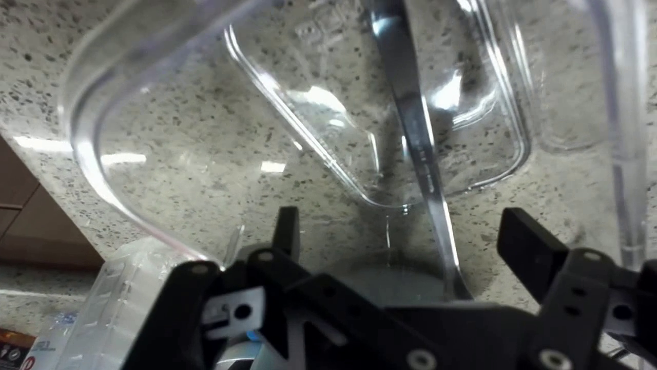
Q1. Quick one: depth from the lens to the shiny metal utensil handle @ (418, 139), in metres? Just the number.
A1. 0.191

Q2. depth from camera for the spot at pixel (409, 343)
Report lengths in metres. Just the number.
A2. 0.074

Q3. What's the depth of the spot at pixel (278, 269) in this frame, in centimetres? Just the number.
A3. 11.0

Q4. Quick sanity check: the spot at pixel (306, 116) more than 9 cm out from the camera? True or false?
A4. True.

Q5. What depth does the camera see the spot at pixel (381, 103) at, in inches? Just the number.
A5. 6.9

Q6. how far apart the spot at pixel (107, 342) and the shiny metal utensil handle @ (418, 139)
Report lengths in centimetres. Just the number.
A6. 21.9

